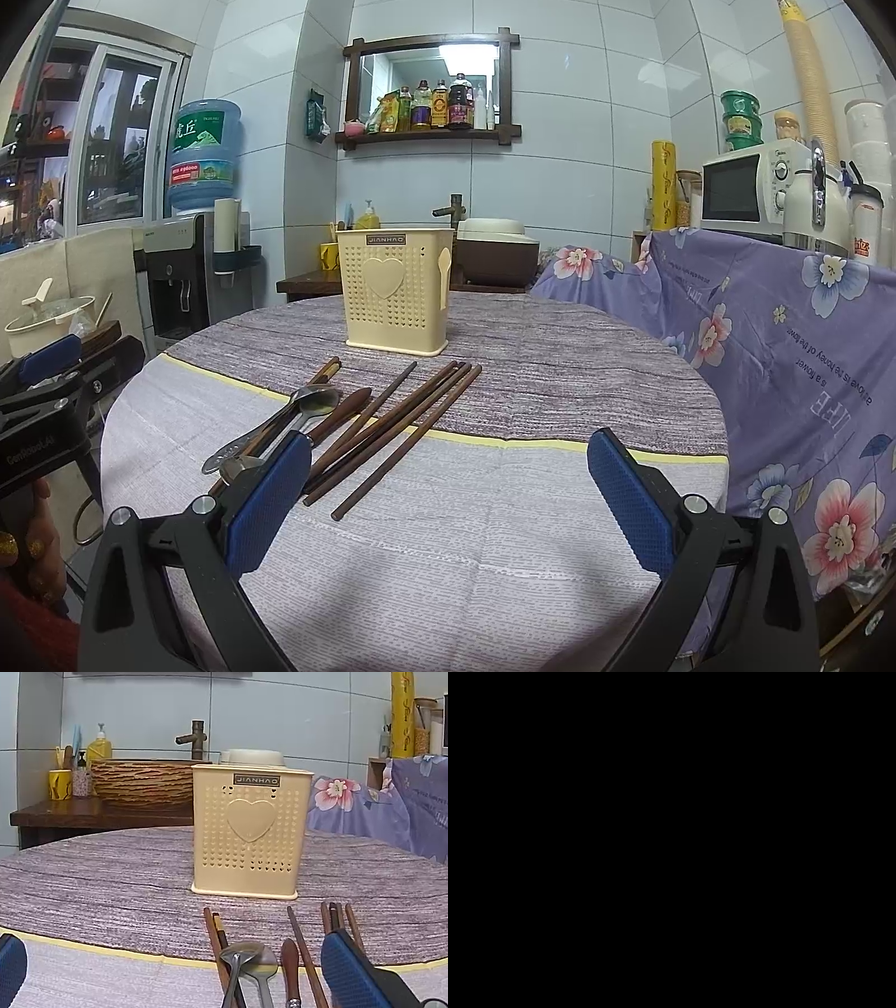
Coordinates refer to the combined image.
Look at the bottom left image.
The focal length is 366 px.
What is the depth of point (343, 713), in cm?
134.0
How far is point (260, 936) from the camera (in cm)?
33.6
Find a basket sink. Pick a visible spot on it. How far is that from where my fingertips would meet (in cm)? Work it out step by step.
Where the fingertips would meet: at (173, 924), depth ~ 13.1 cm
Basket sink: at (140, 780), depth ~ 98.5 cm
Ahead = object depth - fingertip depth = 98.5 - 13.1 = 85.4 cm
Right of the fingertips ~ -9.2 cm
Down from the fingertips ~ -16.5 cm
Straight-line distance = sqrt(ahead**2 + right**2 + down**2) = sqrt(85.4**2 + (-9.2)**2 + (-16.5)**2) = 87.5 cm
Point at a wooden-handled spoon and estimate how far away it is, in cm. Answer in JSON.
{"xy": [291, 979], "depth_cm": 25.1}
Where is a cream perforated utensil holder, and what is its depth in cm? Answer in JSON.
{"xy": [250, 834], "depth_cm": 41.5}
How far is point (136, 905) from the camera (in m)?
0.401
